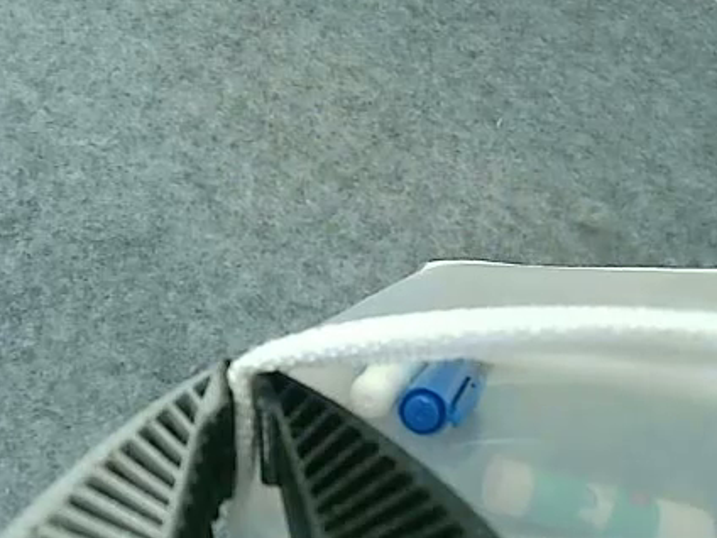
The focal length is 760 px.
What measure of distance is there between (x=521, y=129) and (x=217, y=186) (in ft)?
0.475

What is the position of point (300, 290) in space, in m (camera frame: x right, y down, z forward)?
(-0.024, 0.009, 0.311)

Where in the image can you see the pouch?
(662, 295)

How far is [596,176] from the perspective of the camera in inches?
14.11

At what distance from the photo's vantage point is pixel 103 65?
0.344 meters

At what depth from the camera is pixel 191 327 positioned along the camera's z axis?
0.973 feet

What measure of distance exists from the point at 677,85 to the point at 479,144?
11.3cm

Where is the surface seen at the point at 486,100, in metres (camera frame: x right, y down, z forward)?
(0.060, -0.079, 0.368)

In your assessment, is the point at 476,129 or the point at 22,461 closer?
the point at 22,461

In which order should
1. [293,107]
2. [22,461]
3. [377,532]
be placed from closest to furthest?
[377,532]
[22,461]
[293,107]

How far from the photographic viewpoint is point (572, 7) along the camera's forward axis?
0.403 meters

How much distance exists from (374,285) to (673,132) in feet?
0.565

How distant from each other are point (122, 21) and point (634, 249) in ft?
0.837

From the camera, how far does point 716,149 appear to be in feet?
1.238

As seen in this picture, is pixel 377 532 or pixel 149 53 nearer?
pixel 377 532

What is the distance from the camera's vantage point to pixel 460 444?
0.255 meters

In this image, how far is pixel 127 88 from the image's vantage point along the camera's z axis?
0.340 meters

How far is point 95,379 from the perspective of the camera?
28.2 centimetres
